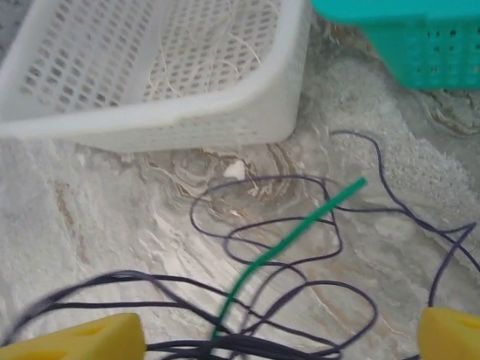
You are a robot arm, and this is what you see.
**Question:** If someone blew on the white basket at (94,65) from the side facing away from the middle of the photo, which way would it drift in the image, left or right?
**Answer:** Right

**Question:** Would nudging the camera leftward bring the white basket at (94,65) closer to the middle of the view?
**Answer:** Yes

